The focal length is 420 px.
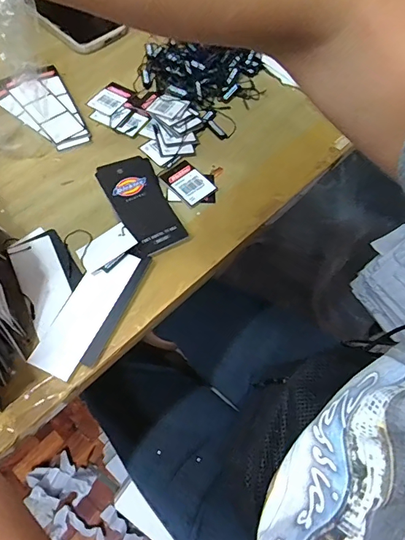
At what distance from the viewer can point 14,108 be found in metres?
0.463

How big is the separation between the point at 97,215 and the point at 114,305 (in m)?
0.099

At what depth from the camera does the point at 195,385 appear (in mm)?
592

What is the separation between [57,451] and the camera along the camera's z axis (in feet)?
3.531

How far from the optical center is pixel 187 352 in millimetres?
620

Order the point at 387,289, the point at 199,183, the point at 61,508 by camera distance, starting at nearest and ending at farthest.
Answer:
the point at 199,183
the point at 387,289
the point at 61,508

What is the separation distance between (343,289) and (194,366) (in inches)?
20.91

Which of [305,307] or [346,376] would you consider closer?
[346,376]

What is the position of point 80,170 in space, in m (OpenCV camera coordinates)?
(-0.125, -0.101, 0.432)

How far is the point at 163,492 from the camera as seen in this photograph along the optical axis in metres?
0.506

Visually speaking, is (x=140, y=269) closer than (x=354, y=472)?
No

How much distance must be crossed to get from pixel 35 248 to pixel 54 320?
7.3 centimetres

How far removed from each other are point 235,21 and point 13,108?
0.383 meters

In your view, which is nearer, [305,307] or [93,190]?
[93,190]

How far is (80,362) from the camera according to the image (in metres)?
0.341

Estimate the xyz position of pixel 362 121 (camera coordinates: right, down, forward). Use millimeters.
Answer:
(68, -63, 179)

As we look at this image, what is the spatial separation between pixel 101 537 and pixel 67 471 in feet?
0.567

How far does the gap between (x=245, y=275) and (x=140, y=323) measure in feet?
2.475

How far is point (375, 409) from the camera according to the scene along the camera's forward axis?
231 millimetres

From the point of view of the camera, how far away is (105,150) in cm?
44.5

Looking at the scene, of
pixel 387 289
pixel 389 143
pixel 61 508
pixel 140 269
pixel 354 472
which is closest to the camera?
pixel 389 143

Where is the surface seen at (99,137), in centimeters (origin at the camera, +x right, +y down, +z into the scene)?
(-11.2, -14.4, 45.8)

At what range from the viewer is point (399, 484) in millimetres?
238
